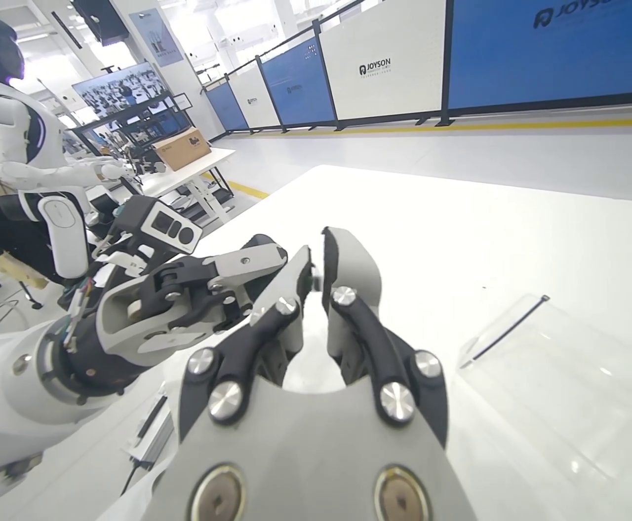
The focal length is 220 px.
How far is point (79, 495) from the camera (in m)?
0.781
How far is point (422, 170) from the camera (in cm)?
162.2
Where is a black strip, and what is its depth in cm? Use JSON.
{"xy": [525, 315], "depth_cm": 22.5}
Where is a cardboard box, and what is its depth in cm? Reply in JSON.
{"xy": [178, 151], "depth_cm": 144.2}
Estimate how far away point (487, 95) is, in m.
1.716
